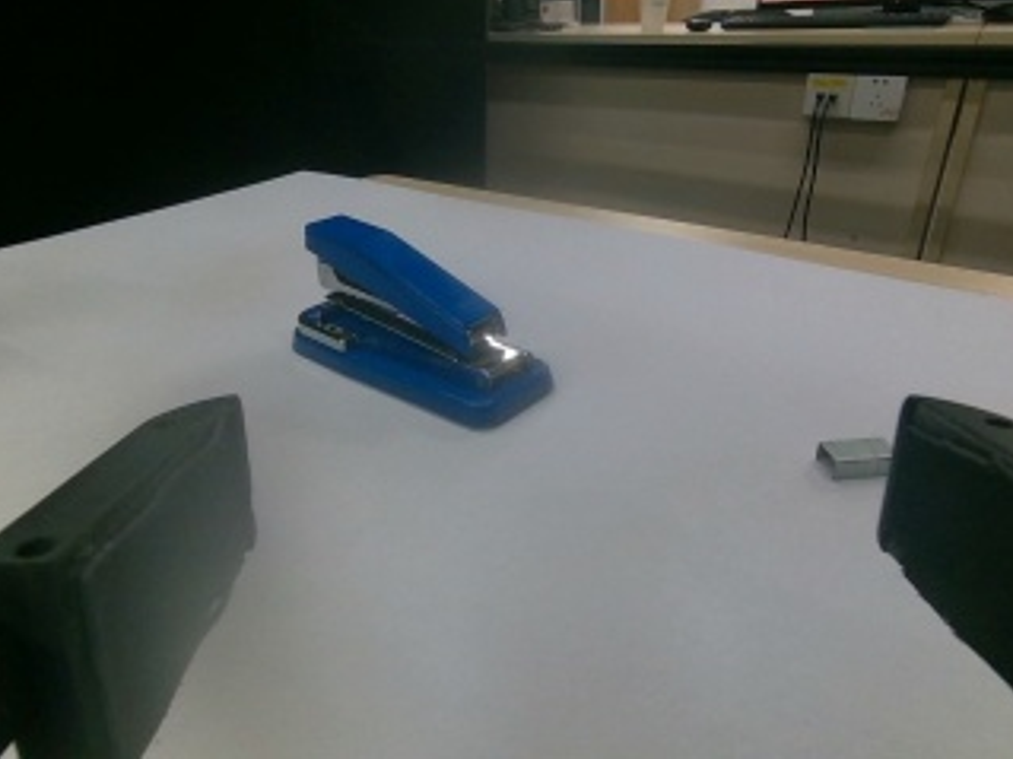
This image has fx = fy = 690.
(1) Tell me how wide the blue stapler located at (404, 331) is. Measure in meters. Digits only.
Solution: 0.056
